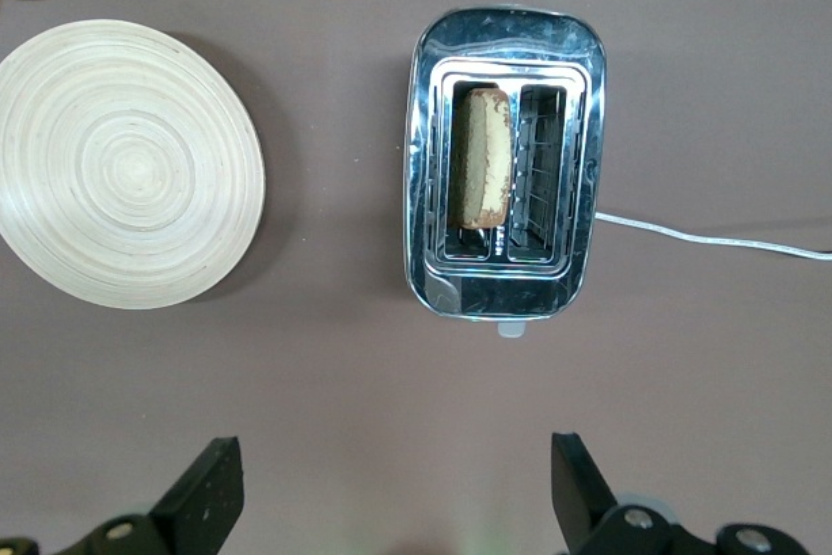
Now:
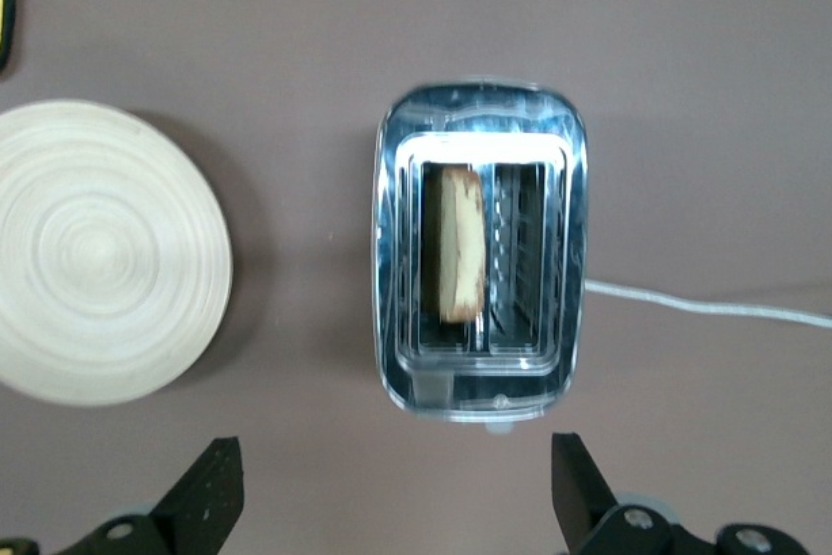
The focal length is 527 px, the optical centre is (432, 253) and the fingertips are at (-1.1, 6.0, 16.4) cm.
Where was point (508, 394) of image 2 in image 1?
[522, 298]
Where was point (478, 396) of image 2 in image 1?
[495, 300]
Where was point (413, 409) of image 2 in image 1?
[435, 310]
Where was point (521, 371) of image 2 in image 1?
[536, 275]
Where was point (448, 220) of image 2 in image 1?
[477, 135]
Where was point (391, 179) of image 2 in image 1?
[425, 97]
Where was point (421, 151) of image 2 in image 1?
[454, 70]
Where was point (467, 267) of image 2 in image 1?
[495, 174]
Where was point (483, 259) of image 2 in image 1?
[509, 169]
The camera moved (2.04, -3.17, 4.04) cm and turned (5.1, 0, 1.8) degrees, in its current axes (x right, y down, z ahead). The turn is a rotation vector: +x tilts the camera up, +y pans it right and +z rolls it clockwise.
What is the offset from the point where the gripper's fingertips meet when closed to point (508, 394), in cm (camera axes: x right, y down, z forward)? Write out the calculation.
Match in image 1: (522, 298)
Lens distortion: small
Without the rotation = (522, 298) rotated by (-5.1, 0, -1.8) degrees = (525, 343)
Shift in y = 343 - 394 = -51 px
Pixels from centre = 343 - 253 = 90 px
Depth = (focal length × move down - pixels from centre × move ahead) / shift = (527 × (-3.17) - 90 × 4.04) / (-51) = (-1670.59 - 363.6) / (-51) = -2034.19 / (-51) = 39.9 cm
Right of the camera = (x - centre x) × depth / focal length = (508 - 432) × 39.9 / 527 = 5.8 cm
Down from the camera = (y - centre y) × depth / focal length = (394 - 253) × 39.9 / 527 = 10.7 cm
Offset = (right, down, depth) - fingertips = (5.8, 10.7, 39.9) - (-1.1, 6.0, 16.4) = (6.9, 4.7, 23.5) cm
Is that point where the fingertips would close? no
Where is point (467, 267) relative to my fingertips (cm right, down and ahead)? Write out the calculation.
Match in image 1: (495, 174)
Lens distortion: small
Without the rotation = (495, 174) rotated by (-5.1, 0, -1.8) degrees = (493, 220)
Shift in y = 220 - 267 = -47 px
Pixels from centre = 220 - 253 = -33 px
Depth = (focal length × move down - pixels from centre × move ahead) / shift = (527 × (-3.17) - (-33) × 4.04) / (-47) = (-1670.59 - (-133.32)) / (-47) = -1537.27 / (-47) = 32.7 cm
Right of the camera = (x - centre x) × depth / focal length = (467 - 432) × 32.7 / 527 = 2.2 cm
Down from the camera = (y - centre y) × depth / focal length = (267 - 253) × 32.7 / 527 = 0.9 cm
Offset = (right, down, depth) - fingertips = (2.2, 0.9, 32.7) - (-1.1, 6.0, 16.4) = (3.3, -5.1, 16.3) cm
Is that point where the fingertips would close? no
